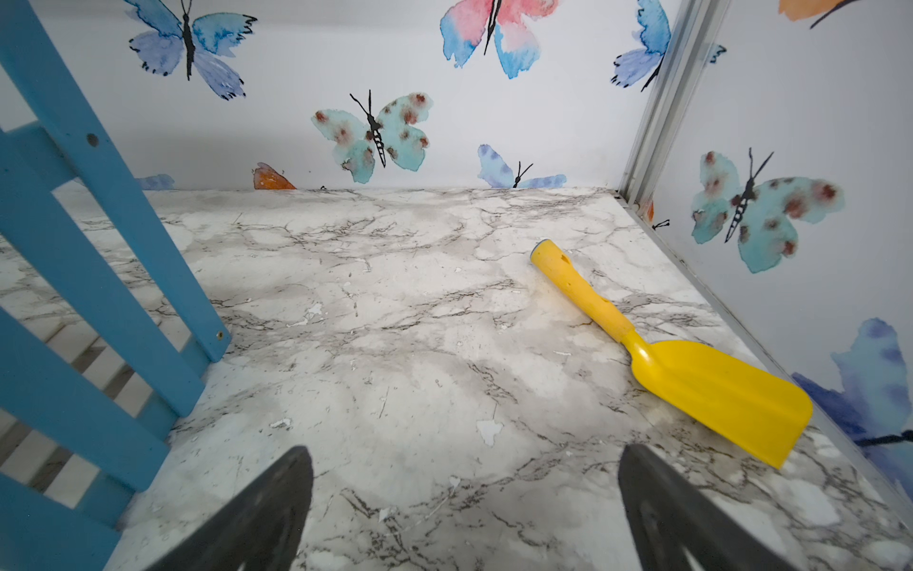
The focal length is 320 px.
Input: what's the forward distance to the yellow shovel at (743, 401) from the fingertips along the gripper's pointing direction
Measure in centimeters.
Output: 8.7
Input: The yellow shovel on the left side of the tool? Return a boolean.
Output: false
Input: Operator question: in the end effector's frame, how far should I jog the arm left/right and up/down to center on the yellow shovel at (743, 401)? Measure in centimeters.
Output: 17.7 right / 6.3 down
